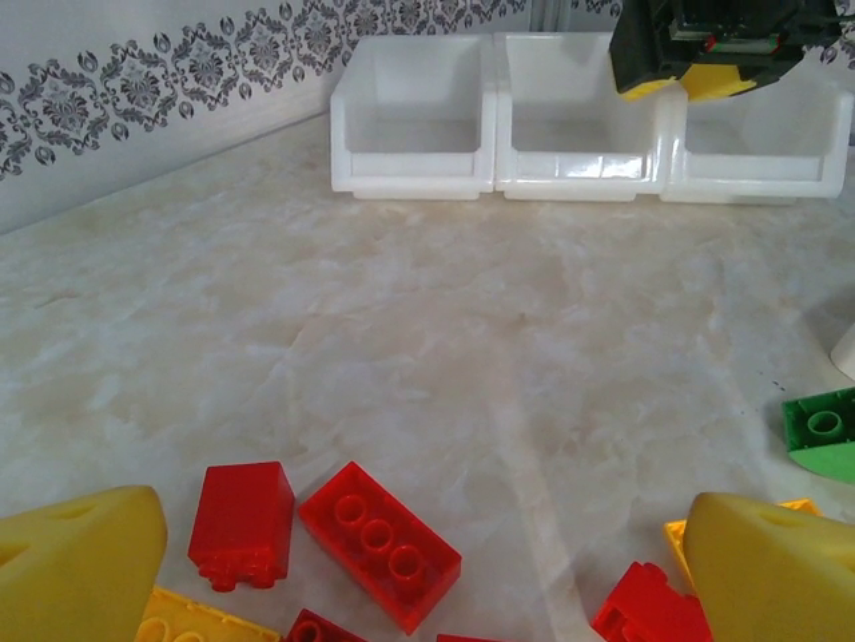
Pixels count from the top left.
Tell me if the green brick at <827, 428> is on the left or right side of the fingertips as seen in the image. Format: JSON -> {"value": "right"}
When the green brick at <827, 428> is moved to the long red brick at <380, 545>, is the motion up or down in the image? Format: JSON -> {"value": "down"}
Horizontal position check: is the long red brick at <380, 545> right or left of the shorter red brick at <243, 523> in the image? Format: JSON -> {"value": "right"}
